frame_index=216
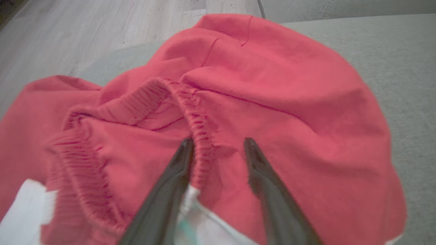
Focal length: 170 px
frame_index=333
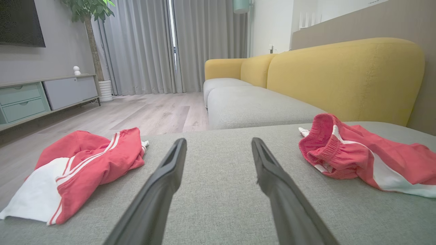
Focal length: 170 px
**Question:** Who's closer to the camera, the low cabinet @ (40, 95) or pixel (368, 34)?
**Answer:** pixel (368, 34)

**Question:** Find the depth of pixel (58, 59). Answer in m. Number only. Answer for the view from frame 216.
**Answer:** 0.874

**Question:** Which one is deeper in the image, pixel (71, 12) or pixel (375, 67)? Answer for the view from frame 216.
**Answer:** pixel (71, 12)

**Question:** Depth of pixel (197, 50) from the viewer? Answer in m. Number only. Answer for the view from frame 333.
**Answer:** 3.526

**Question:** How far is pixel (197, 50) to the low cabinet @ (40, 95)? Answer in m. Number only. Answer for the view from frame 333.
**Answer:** 2.717

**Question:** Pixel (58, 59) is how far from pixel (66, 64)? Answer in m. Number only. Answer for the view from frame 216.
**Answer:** 0.098

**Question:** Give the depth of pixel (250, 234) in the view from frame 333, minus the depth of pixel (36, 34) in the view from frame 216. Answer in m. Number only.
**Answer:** -0.826

